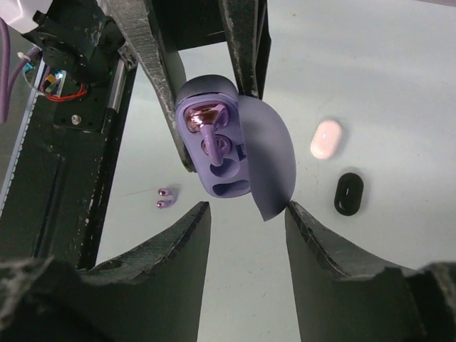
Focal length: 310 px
The longest measurement of the lavender charging case is around 0.06 m.
Along the camera's viewing axis, the lavender charging case is 0.11 m out.
